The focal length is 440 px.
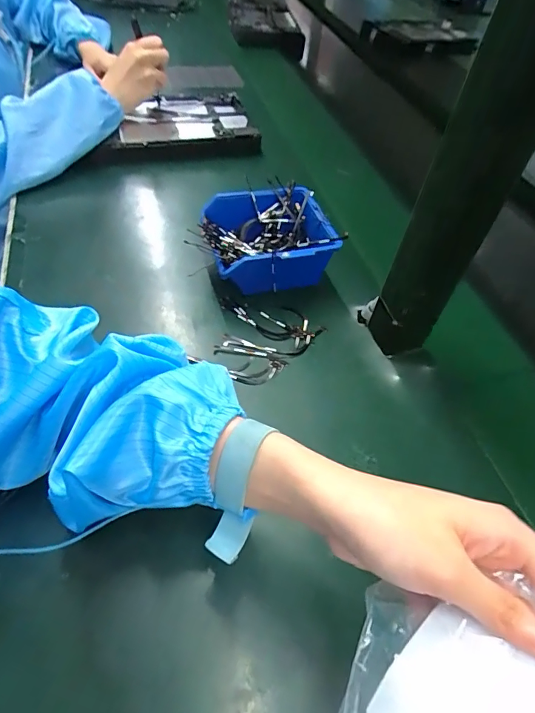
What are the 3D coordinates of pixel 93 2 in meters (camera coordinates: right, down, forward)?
(-0.441, -0.899, 1.125)

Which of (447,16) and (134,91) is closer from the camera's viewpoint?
(134,91)

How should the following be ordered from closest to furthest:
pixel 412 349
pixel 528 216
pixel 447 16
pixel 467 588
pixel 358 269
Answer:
pixel 467 588 → pixel 412 349 → pixel 358 269 → pixel 528 216 → pixel 447 16

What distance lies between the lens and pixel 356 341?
436 mm

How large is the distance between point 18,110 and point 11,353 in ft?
1.41

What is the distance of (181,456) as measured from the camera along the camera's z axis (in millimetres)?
235

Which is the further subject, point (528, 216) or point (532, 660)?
point (528, 216)

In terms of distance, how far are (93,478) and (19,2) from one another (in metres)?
1.00

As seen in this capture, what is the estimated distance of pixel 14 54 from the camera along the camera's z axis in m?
0.73

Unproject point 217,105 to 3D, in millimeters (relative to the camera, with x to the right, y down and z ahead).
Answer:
(-80, -399, 705)

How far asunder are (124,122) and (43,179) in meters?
0.16

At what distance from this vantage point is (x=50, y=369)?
0.26 meters

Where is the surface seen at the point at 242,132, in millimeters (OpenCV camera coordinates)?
(-37, -331, 654)

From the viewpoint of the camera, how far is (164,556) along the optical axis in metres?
0.30

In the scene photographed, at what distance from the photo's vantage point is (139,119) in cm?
67.1

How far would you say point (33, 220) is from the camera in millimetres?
551

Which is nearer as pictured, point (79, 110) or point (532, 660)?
point (532, 660)

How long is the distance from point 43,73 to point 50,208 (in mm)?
487

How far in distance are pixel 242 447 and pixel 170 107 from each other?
651 mm

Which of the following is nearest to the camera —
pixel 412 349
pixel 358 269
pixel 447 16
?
pixel 412 349

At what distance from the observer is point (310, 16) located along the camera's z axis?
1.31 meters

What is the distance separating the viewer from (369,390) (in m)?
0.41

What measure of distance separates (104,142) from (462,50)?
902 mm
